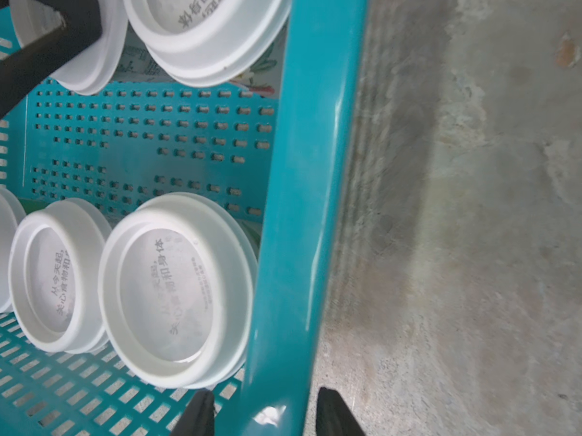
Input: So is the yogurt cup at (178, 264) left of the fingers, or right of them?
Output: left
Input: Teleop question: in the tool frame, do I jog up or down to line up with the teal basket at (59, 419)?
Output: down
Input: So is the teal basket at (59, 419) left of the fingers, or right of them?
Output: left
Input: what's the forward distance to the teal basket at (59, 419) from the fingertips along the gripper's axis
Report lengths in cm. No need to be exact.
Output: 3 cm
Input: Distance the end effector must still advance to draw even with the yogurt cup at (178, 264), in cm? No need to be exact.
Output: 5 cm
